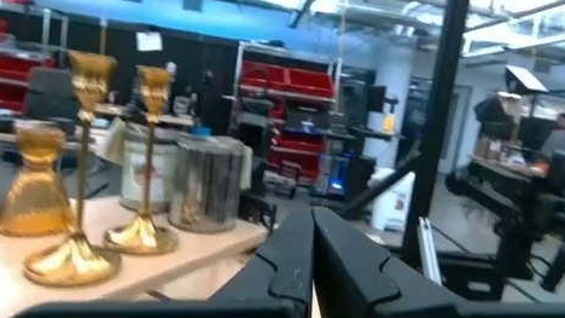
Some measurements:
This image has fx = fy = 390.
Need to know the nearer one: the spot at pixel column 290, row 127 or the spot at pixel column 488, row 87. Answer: the spot at pixel column 290, row 127
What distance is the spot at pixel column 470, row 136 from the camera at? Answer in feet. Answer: 14.9 ft
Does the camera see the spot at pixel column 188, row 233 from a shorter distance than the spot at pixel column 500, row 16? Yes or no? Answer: yes
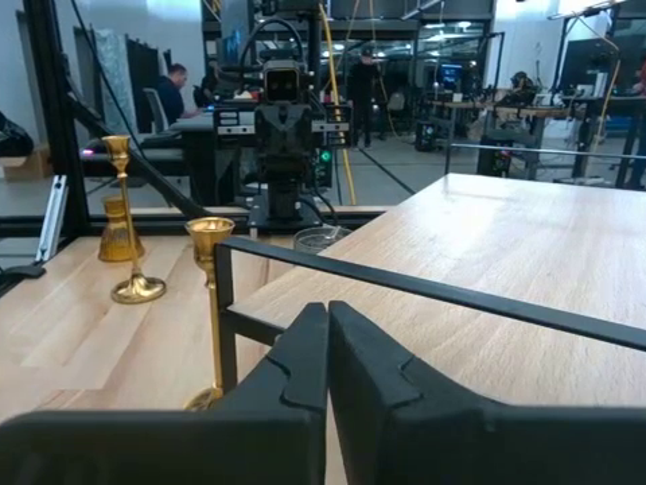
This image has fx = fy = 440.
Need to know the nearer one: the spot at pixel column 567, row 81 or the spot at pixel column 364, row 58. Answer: the spot at pixel column 567, row 81
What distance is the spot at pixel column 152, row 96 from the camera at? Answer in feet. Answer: 13.6 ft
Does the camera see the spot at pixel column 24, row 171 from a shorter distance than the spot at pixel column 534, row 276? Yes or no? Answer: no
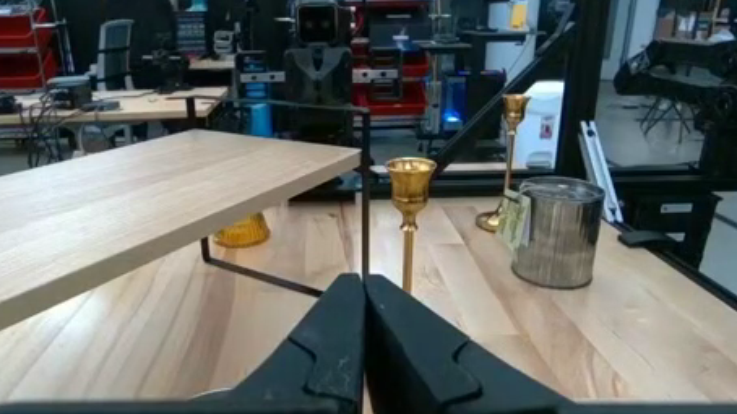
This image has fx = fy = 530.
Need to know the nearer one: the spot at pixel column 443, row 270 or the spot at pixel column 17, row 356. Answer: the spot at pixel column 17, row 356
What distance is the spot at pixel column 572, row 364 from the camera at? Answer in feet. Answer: 1.3 ft
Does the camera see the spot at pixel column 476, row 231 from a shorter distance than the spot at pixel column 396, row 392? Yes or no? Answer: no
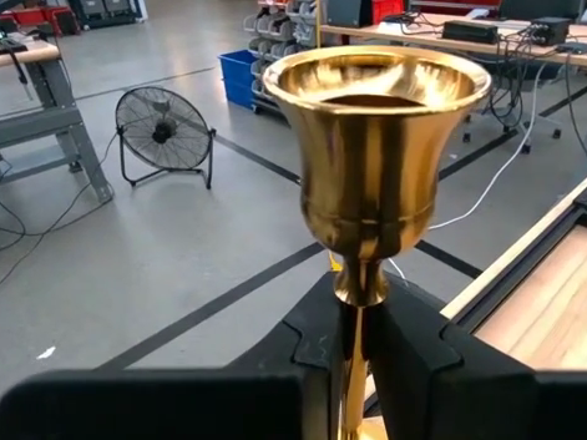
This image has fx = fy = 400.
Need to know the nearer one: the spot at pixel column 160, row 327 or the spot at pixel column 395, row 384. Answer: the spot at pixel column 395, row 384
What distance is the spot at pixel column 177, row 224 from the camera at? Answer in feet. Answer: 7.1 ft
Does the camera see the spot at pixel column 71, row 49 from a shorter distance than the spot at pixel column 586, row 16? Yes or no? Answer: no
